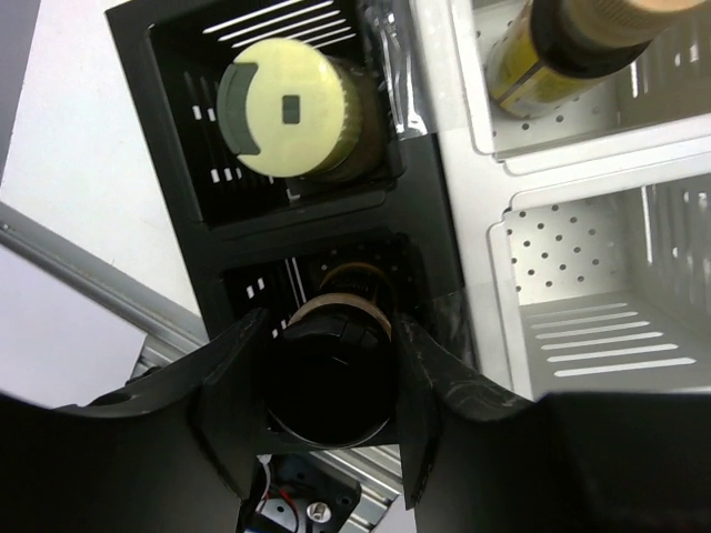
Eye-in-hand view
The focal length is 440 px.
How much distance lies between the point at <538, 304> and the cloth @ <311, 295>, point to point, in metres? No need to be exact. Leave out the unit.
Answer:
No cloth in view
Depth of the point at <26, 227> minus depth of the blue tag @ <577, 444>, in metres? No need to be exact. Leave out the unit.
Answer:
Not in this picture
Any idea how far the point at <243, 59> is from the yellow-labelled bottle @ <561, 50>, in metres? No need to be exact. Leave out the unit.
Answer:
0.10
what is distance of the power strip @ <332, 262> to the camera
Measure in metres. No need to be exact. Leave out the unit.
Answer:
Power strip not found
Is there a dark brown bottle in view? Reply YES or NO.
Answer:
YES
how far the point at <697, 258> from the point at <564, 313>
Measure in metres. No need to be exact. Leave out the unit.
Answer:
0.07
